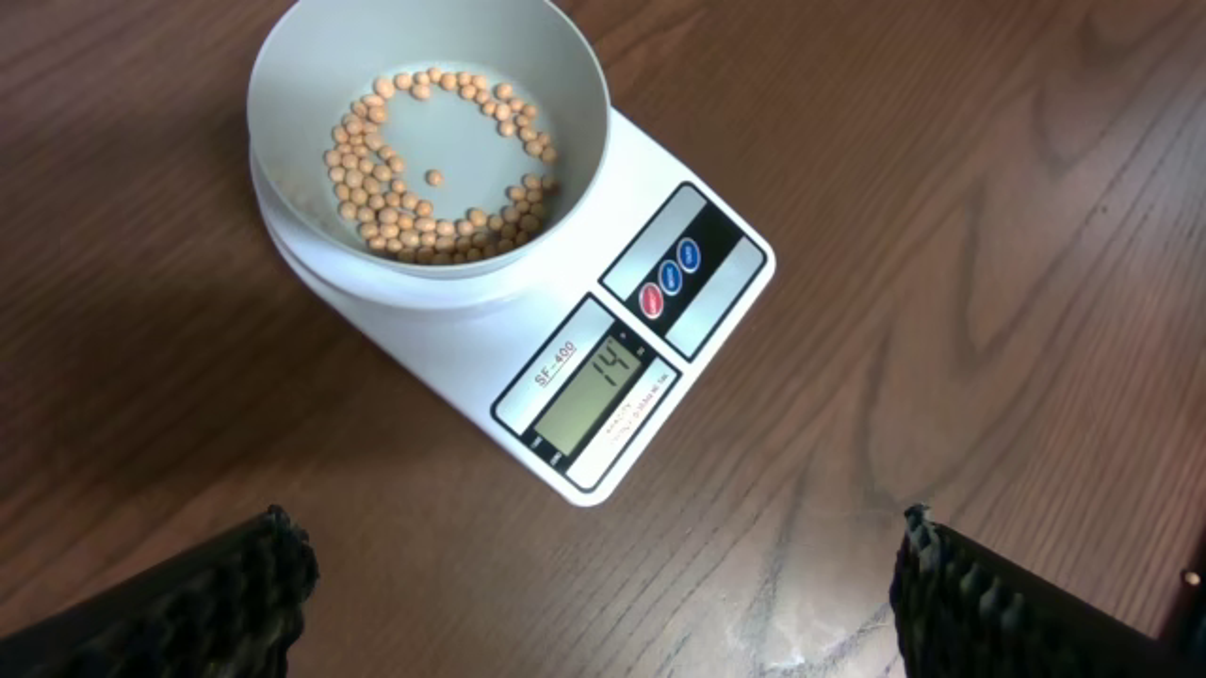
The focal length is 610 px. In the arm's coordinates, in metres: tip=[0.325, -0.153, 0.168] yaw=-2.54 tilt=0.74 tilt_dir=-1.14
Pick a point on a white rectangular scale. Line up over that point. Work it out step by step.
White rectangular scale: pixel (568, 366)
Going straight down, the gripper lands at: (542, 526)
Error right in the image ≈ 0.007 m
Error up in the image ≈ 0.065 m
Image right, in the arm's axes = (cos(yaw), sin(yaw)) = (cos(-2.54), sin(-2.54)) = (-0.824, -0.566)
Image up, in the arm's axes = (-sin(yaw), cos(yaw)) = (0.566, -0.824)
Move = error right × image right + error up × image up = 0.007 × (-0.824, -0.566) + 0.065 × (0.566, -0.824) = (0.031, -0.058) m
New position = tip + move = (0.325, -0.153) + (0.031, -0.058) = (0.356, -0.211) m
Distance to move = √(0.031² + (-0.058)²) = 0.066 m
Lined up before the move (within 0.02 m)? 0.066 ≥ 0.02, so no
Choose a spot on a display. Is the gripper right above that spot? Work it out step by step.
Display: pixel (562, 426)
Going straight down, the gripper lands at: (542, 526)
Error right in the image ≈ 0.006 m
Error up in the image ≈ 0.040 m
Image right, in the arm's axes = (cos(yaw), sin(yaw)) = (cos(-2.54), sin(-2.54)) = (-0.824, -0.566)
Image up, in the arm's axes = (-sin(yaw), cos(yaw)) = (0.566, -0.824)
Move = error right × image right + error up × image up = 0.006 × (-0.824, -0.566) + 0.040 × (0.566, -0.824) = (0.018, -0.036) m
New position = tip + move = (0.325, -0.153) + (0.018, -0.036) = (0.343, -0.189) m
Distance to move = √(0.018² + (-0.036)²) = 0.040 m
Lined up (within 0.02 m)? 0.040 ≥ 0.02, so no
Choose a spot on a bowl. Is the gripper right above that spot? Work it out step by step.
Bowl: pixel (342, 44)
Going straight down, the gripper lands at: (542, 526)
Error right in the image ≈ -0.086 m
Error up in the image ≈ 0.175 m
Image right, in the arm's axes = (cos(yaw), sin(yaw)) = (cos(-2.54), sin(-2.54)) = (-0.824, -0.566)
Image up, in the arm's axes = (-sin(yaw), cos(yaw)) = (0.566, -0.824)
Move = error right × image right + error up × image up = -0.086 × (-0.824, -0.566) + 0.175 × (0.566, -0.824) = (0.170, -0.096) m
New position = tip + move = (0.325, -0.153) + (0.170, -0.096) = (0.495, -0.249) m
Distance to move = √(0.170² + (-0.096)²) = 0.195 m
Lined up (within 0.02 m)? 0.195 ≥ 0.02, so no
